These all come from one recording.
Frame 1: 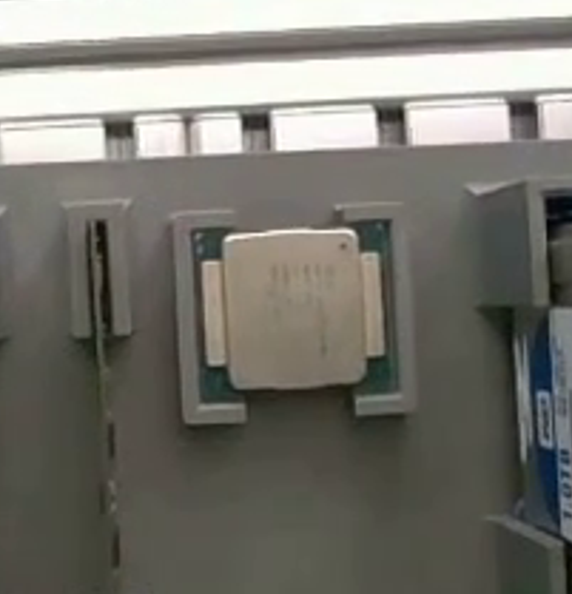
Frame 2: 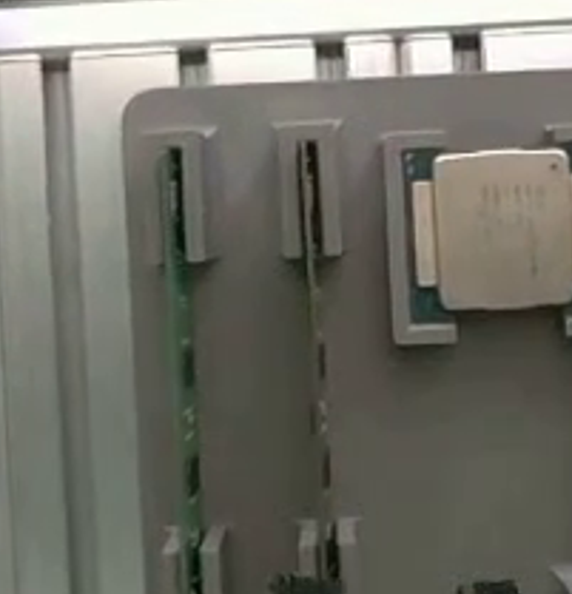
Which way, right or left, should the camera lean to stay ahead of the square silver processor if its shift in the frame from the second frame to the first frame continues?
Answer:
left
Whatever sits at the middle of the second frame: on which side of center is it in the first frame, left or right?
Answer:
left
